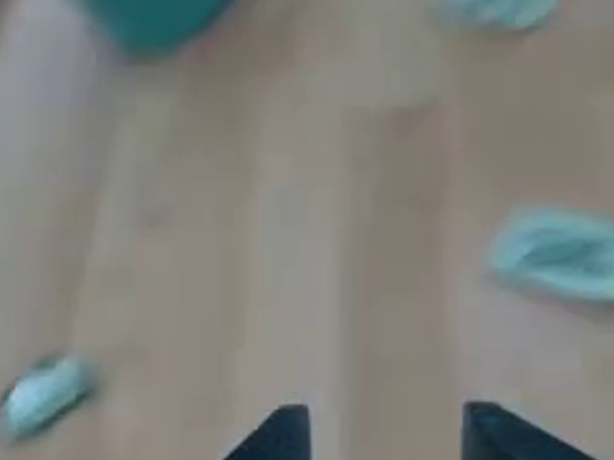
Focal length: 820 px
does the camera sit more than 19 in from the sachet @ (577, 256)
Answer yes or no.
no

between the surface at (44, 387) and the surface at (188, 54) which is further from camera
The surface at (188, 54).

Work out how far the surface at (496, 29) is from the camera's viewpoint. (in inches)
Looks like 16.1 in.

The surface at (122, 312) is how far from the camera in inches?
It's 15.6 in away.

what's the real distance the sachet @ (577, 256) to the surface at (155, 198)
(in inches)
It comes to 8.8 in.

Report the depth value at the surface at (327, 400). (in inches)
Approximately 12.6 in.

